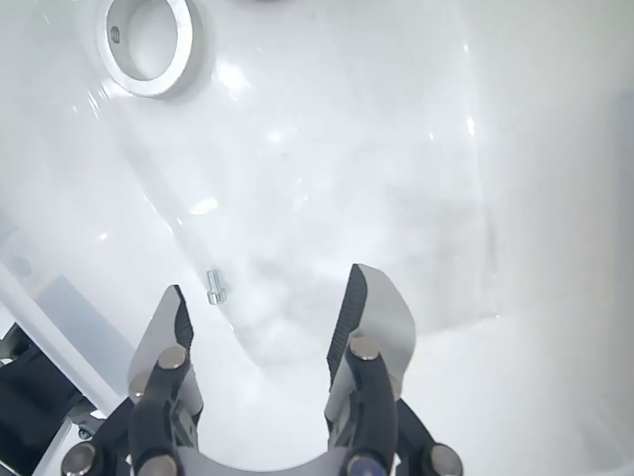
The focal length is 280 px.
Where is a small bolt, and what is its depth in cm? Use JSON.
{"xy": [216, 287], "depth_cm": 20.7}
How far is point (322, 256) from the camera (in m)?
0.18
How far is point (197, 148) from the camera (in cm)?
16.2
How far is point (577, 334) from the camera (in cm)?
17.2
